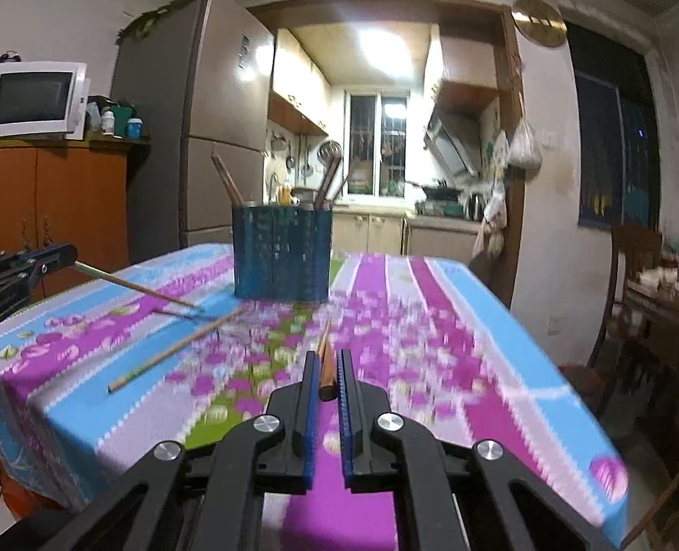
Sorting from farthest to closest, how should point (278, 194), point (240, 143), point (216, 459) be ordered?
point (278, 194) → point (240, 143) → point (216, 459)

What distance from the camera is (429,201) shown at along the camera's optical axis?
2.285m

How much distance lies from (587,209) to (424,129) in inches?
78.79

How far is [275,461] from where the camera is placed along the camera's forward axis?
66 mm

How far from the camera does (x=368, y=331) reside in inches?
14.73

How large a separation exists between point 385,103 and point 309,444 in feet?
13.178

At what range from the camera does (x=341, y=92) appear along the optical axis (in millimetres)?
3434

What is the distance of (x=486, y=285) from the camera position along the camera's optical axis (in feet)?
5.816

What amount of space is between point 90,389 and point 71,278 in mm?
861

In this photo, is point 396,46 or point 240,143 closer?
point 240,143

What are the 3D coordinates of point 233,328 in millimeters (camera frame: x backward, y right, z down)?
(-362, -126, 63)

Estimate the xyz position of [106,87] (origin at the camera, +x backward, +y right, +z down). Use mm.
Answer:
(-1021, -1100, -919)

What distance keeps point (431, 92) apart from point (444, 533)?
2.595 m

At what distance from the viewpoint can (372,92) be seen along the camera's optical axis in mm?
3374

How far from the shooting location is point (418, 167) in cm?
346.9

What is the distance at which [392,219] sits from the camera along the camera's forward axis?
3200mm

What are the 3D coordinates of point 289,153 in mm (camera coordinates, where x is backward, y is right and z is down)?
(-3296, -535, -1342)

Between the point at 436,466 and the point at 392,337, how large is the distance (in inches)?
11.96

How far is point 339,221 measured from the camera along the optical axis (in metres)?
3.303

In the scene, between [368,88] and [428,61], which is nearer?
[428,61]

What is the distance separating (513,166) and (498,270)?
1.874 ft

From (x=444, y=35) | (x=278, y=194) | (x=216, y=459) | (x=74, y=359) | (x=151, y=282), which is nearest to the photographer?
(x=216, y=459)

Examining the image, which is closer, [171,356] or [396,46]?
[171,356]
